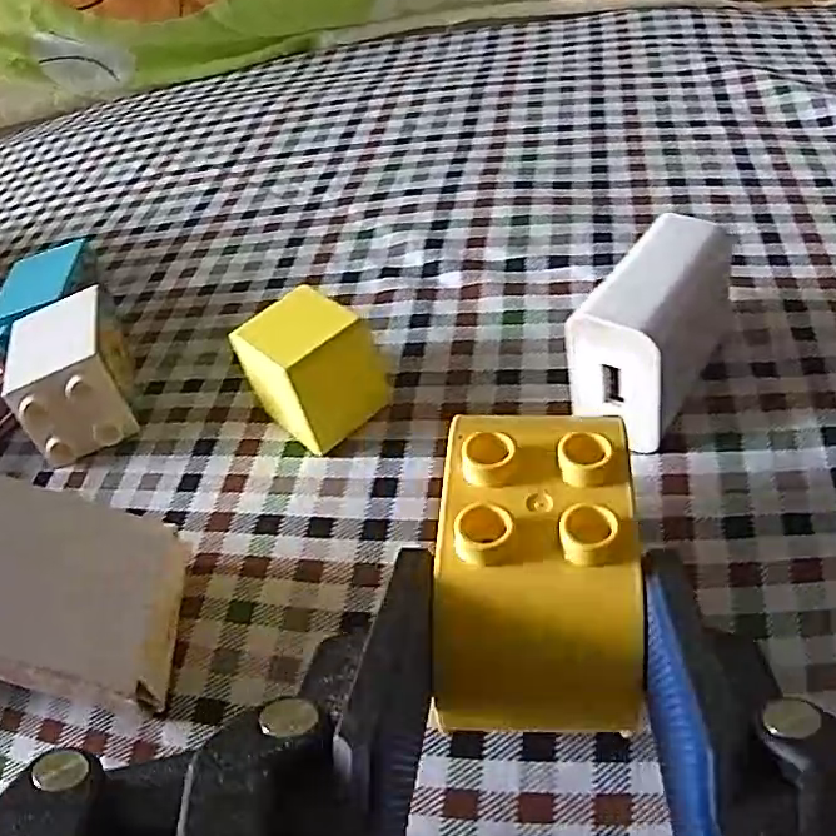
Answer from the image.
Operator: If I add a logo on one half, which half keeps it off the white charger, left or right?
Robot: Left
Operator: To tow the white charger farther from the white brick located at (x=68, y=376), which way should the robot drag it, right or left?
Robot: Right
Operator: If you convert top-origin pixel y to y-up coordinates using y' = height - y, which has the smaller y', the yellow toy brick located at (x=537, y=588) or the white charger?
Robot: The yellow toy brick
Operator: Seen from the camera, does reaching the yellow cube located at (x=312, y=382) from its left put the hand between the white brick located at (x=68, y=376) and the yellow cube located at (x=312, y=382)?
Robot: Yes
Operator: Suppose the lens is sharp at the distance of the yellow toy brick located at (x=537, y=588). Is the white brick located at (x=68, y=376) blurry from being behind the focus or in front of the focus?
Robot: Behind the focus
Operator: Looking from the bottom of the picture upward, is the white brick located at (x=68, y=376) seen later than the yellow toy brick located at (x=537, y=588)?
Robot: Yes
